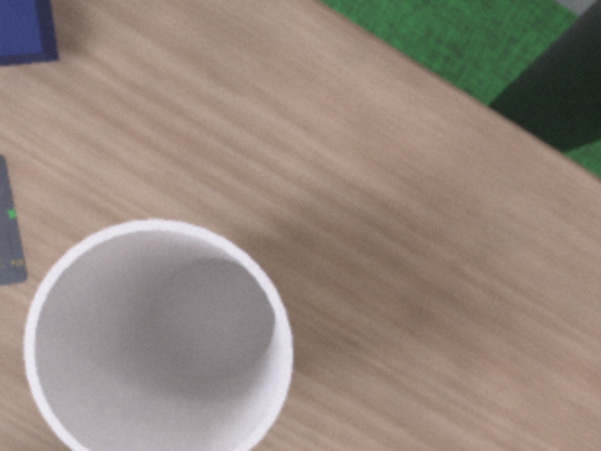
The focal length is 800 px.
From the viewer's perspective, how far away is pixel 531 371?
0.335m

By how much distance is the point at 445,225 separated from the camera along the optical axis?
338 millimetres

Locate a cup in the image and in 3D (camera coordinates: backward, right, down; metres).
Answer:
[159,350], at (-0.341, -0.059, 0.053)

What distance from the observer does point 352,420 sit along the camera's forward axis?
0.341 meters

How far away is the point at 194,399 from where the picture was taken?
317 millimetres

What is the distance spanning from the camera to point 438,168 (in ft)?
1.111

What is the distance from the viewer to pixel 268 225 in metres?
0.344

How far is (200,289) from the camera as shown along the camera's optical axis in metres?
0.342
